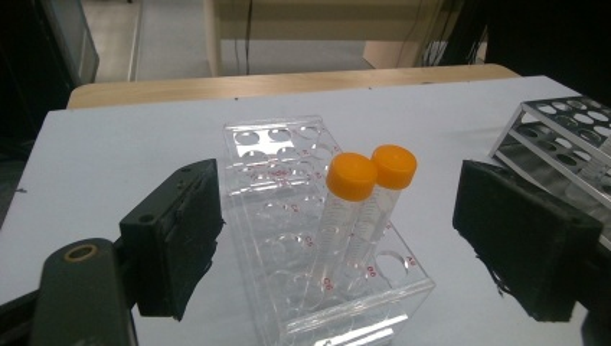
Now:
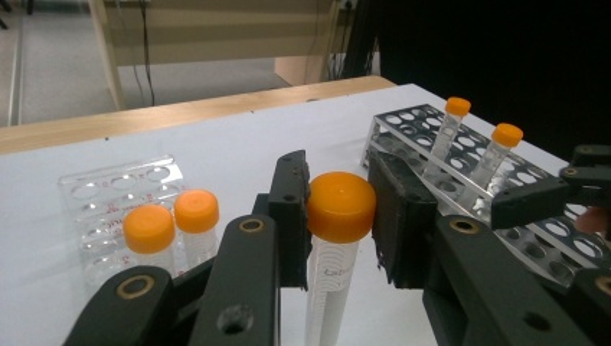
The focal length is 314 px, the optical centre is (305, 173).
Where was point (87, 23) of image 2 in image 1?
[195, 0]
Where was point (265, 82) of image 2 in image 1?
[353, 67]
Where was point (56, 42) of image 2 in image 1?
[168, 16]
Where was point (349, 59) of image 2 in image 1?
[450, 49]
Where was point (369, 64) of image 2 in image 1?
[473, 54]
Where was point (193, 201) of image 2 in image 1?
[393, 155]
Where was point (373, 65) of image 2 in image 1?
[478, 56]
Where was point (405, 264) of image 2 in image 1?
on the gripper
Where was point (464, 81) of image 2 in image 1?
[596, 81]
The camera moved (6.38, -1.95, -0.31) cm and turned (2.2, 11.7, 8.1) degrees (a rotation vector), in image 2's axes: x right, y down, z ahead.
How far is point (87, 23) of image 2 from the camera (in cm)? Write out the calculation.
Same point in image 1: (195, 0)
Lens distortion: small
Without the rotation = (195, 0) rotated by (-2.2, -11.7, -8.1) degrees = (94, 21)
Parallax in x = 94 - 87 = 7 px, too small to triangulate
Depth by eye ≈ 283.8 cm
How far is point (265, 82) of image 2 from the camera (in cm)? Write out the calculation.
Same point in image 1: (353, 67)
Lens distortion: small
Without the rotation = (353, 67) rotated by (-2.2, -11.7, -8.1) degrees = (274, 80)
Parallax in x = 274 - 265 = 9 px, too small to triangulate
Depth by eye ≈ 222.7 cm
